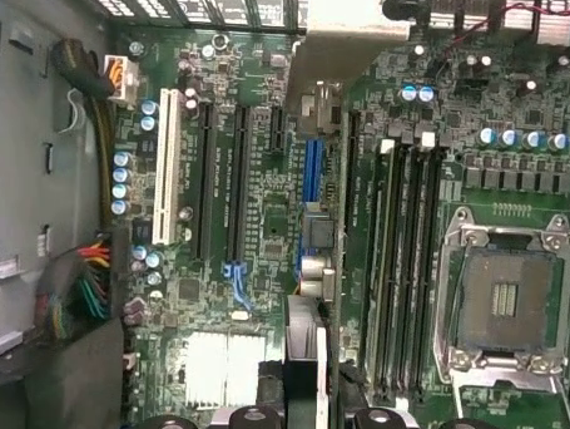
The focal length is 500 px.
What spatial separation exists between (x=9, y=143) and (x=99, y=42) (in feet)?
0.332

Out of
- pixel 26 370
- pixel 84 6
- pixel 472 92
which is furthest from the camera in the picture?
pixel 472 92

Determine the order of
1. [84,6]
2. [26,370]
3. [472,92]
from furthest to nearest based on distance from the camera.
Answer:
[472,92], [84,6], [26,370]

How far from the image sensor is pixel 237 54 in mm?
283

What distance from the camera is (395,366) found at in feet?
0.929

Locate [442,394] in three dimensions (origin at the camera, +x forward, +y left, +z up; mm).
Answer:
(284, -92, -105)

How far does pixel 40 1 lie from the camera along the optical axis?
0.699ft

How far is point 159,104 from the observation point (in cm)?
28.5

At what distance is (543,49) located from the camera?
275 millimetres

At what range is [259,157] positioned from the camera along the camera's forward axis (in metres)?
0.284

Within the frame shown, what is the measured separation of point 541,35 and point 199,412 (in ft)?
0.906

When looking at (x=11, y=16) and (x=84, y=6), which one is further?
(x=84, y=6)

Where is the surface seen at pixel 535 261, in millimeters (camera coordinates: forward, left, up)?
(280, -143, -27)

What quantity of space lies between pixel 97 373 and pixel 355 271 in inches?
5.77

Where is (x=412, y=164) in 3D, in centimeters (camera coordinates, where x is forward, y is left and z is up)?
(27.9, -7.2, 2.8)

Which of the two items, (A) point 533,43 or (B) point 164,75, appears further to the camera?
(B) point 164,75

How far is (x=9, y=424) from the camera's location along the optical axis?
0.171 meters

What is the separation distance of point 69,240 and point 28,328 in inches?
2.08

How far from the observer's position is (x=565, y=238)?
279 millimetres

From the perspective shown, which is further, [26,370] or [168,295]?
[168,295]

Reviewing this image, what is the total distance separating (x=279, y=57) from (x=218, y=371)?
18.4cm

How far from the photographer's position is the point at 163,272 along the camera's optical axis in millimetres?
287

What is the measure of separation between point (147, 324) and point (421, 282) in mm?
161
